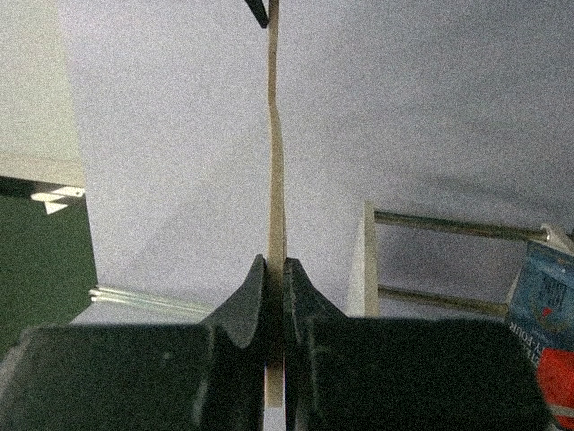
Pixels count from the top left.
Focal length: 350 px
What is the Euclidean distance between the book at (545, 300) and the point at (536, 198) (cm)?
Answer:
18.8
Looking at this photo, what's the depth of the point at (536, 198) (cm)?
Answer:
58.7
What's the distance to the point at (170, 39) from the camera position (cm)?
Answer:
60.4
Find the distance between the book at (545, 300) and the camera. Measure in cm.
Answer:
48.7
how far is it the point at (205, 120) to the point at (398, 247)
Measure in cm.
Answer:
43.3
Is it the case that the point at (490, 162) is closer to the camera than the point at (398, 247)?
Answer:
yes
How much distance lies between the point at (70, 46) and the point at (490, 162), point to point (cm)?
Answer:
77.4
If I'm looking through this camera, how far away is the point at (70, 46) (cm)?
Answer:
64.3
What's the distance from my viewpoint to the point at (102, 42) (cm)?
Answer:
62.9
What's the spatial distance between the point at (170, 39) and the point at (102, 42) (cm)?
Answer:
13.4
